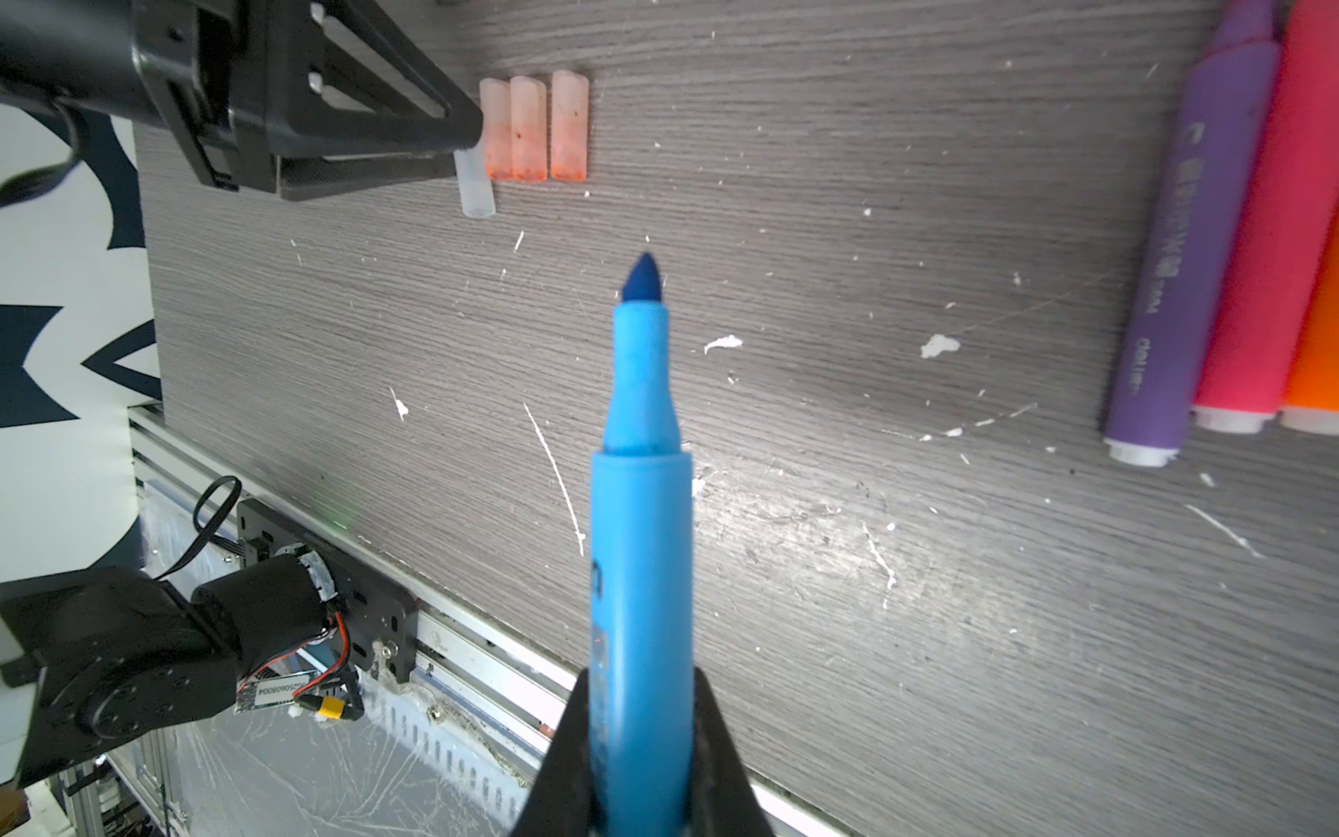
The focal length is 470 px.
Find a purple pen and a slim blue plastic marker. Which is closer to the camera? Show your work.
Purple pen: pixel (1192, 251), depth ≈ 12.0 cm
Slim blue plastic marker: pixel (639, 469), depth ≈ 6.3 cm
Depths: 6.3 < 12.0
Answer: slim blue plastic marker
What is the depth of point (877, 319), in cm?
16.7
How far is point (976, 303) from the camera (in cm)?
15.3
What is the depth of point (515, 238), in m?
0.233
